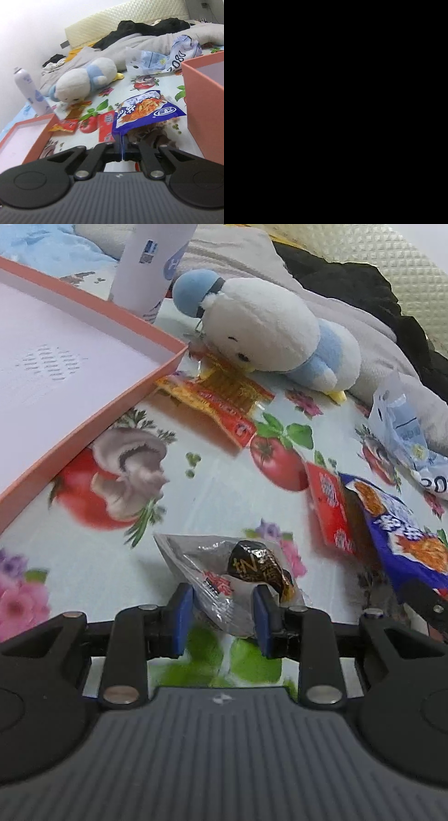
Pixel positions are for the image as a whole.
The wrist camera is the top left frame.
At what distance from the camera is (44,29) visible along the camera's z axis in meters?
1.600

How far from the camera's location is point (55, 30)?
1623 millimetres

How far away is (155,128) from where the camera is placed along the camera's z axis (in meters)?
0.224

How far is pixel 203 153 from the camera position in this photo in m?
0.141

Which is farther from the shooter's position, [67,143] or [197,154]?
[67,143]

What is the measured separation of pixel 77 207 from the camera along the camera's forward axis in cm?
3.7

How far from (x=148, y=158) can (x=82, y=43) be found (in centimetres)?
196.3

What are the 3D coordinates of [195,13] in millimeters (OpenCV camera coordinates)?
(1178, -1414, 1120)

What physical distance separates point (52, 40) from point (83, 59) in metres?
1.509

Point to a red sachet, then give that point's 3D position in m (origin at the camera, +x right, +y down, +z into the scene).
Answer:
(106, 127), at (-0.011, 0.033, 0.273)

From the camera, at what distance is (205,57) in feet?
0.422

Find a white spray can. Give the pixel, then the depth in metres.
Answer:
(30, 91), 0.361 metres

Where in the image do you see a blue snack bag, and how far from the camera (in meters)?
[145, 110], 0.162 meters

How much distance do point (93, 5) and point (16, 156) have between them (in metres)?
1.995

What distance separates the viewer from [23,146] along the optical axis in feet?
1.163

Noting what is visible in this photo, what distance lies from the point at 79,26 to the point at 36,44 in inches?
28.98

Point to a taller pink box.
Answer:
[221,103]

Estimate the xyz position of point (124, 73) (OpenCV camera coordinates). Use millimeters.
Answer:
(47, -152, 491)

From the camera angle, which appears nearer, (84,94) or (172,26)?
(84,94)

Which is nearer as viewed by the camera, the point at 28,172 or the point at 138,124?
the point at 28,172

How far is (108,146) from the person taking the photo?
3.90 inches
